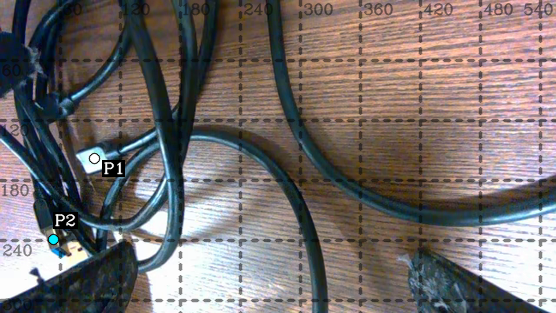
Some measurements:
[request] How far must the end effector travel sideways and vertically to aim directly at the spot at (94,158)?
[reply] 102mm left and 5mm up to line up with the spot at (94,158).
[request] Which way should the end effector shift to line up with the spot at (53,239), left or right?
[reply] Pretty sure it's left.
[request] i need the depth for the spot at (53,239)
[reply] I'd say 160mm.
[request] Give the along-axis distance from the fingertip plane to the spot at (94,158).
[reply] Still 69mm.
